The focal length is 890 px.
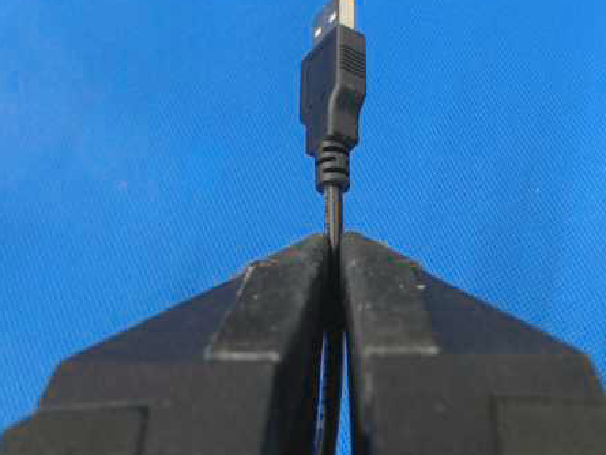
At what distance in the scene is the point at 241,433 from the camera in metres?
0.071

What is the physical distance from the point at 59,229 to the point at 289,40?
9.3 cm

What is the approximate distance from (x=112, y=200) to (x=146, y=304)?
34 millimetres

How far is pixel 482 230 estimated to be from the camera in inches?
9.91

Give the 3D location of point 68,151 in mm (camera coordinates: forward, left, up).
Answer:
(263, 69, 22)

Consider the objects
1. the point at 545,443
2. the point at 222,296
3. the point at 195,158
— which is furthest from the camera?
the point at 195,158

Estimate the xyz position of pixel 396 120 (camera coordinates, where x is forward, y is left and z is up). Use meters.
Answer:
(0.268, -0.029, 0.033)

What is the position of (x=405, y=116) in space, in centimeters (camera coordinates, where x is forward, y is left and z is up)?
(26.9, -3.1, 3.4)

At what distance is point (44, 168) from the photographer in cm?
26.0

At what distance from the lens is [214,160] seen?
26.2 centimetres

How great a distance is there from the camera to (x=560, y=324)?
0.784 ft

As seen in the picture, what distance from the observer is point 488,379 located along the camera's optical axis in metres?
0.077

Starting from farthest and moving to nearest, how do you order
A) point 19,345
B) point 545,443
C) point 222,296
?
point 19,345 > point 222,296 > point 545,443

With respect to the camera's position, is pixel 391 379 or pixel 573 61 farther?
pixel 573 61

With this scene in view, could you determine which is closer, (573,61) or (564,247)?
(564,247)

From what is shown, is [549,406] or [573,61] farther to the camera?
[573,61]

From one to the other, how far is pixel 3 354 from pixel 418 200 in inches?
4.76

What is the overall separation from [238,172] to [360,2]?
0.074 meters

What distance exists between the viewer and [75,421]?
0.072 m

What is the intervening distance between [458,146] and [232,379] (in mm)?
198

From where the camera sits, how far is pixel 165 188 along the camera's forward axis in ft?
0.845

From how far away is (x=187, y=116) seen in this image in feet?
0.880

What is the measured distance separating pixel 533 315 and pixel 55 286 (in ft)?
0.429
